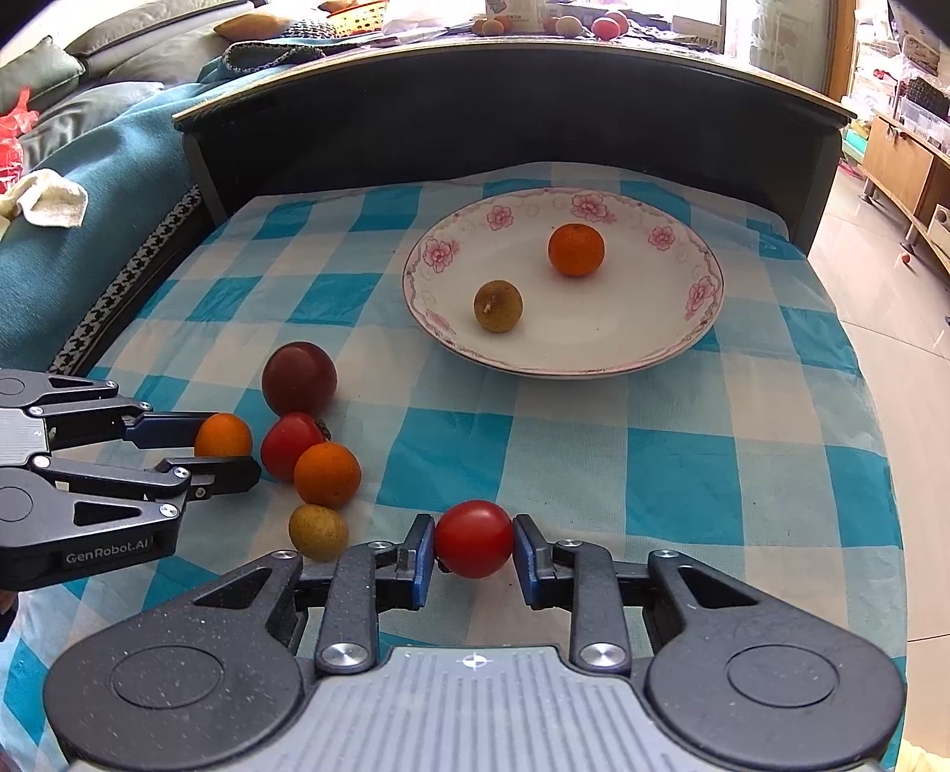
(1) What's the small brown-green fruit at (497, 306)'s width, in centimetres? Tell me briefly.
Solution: Somewhere near 2.7 cm.
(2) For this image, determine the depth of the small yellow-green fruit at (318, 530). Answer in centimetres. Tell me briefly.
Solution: Somewhere near 17.1 cm.
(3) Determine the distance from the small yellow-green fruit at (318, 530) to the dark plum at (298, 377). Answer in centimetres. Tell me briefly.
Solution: 8.1 cm or so.
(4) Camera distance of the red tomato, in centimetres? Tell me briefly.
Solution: 13.3 cm or so.
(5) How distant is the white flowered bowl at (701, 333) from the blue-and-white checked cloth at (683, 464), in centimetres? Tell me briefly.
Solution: Looks like 6.3 cm.
